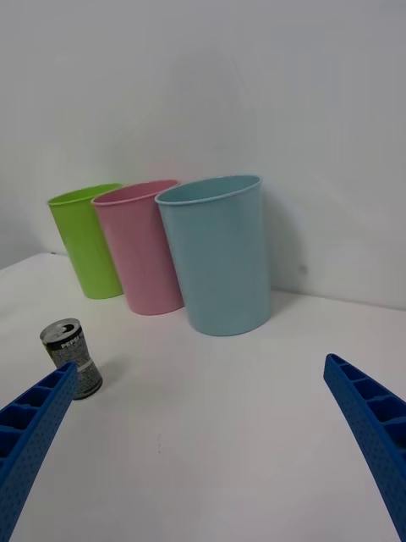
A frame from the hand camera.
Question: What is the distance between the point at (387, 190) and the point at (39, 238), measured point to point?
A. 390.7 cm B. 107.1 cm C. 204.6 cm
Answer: B. 107.1 cm

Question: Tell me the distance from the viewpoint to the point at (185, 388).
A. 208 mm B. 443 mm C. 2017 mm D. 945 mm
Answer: B. 443 mm

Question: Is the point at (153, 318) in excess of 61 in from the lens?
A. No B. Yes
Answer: A. No

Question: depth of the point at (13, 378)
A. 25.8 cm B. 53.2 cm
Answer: B. 53.2 cm

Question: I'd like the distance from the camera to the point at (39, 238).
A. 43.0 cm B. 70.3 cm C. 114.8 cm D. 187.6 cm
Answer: C. 114.8 cm

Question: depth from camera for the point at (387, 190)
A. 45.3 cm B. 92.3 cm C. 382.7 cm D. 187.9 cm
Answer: A. 45.3 cm

